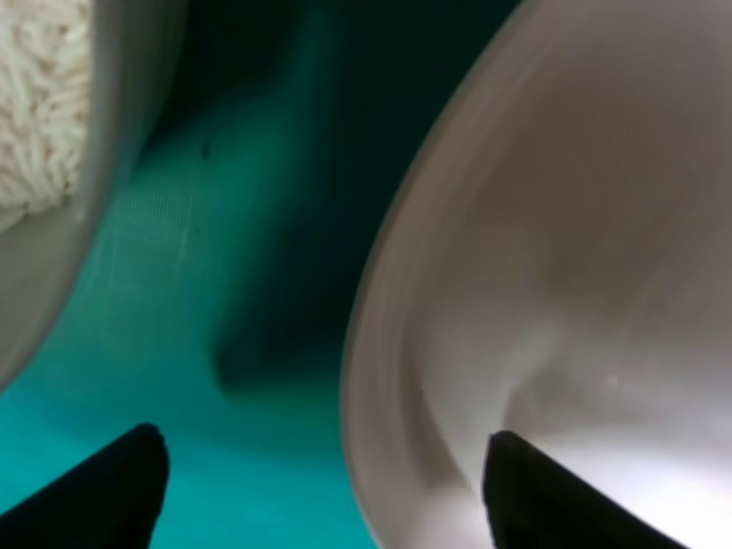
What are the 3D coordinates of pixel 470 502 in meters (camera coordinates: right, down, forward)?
(0.024, 0.053, 0.116)

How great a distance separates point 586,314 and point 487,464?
3.4cm

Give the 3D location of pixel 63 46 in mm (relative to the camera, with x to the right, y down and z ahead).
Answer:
(-39, -30, 61)

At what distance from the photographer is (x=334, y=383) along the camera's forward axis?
10.6cm

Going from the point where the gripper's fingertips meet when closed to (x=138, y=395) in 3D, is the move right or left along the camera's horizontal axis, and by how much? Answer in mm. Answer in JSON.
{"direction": "left", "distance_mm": 43}

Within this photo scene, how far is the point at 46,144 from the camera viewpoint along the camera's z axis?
6.8 centimetres

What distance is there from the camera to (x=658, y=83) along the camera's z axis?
0.08 meters

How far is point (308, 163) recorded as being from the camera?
83mm

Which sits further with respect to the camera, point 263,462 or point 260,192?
point 263,462

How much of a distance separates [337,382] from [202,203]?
4.6 centimetres

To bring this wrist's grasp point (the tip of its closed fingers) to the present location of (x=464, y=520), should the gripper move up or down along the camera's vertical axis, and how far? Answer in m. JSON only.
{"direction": "down", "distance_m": 0.023}

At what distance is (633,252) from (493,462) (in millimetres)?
45

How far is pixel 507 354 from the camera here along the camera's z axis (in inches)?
3.80

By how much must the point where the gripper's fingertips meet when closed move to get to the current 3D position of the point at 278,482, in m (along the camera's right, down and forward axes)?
(-0.013, 0.017, 0.026)

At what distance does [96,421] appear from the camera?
0.11m

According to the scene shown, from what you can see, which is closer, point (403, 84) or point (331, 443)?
point (403, 84)

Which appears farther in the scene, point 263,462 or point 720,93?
point 263,462

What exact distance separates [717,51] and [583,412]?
6.5 cm

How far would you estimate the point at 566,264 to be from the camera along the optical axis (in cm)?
9.0

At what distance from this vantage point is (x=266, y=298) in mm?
96

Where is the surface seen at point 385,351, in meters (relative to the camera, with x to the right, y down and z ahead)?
(0.004, 0.015, 0.099)

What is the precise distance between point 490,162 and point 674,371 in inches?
2.18

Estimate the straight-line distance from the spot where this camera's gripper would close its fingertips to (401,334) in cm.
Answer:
2.7

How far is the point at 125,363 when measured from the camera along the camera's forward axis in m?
0.10
